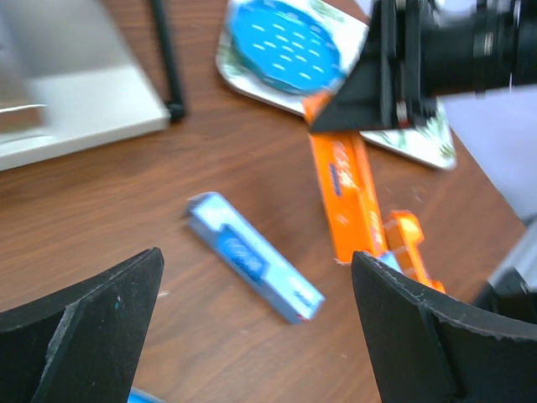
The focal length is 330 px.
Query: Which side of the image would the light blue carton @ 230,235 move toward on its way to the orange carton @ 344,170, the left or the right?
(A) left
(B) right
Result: B
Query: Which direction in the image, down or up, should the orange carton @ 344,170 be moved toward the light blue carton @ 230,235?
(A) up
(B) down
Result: B
